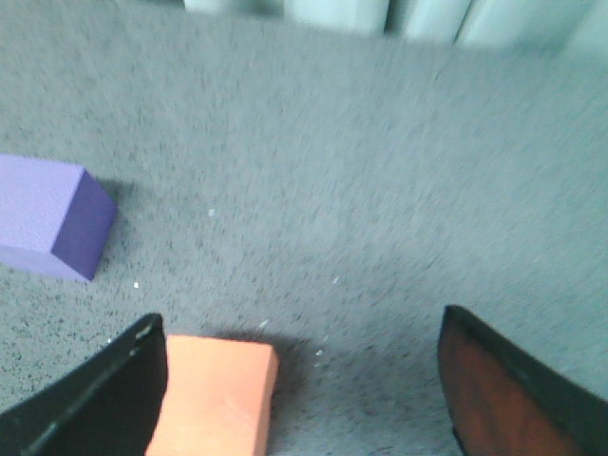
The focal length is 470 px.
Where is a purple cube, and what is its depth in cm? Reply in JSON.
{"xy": [47, 229], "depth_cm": 28.6}
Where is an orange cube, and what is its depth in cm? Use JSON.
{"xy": [217, 393], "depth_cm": 24.8}
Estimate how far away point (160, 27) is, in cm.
44.0
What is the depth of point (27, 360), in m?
0.31
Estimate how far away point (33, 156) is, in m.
0.38
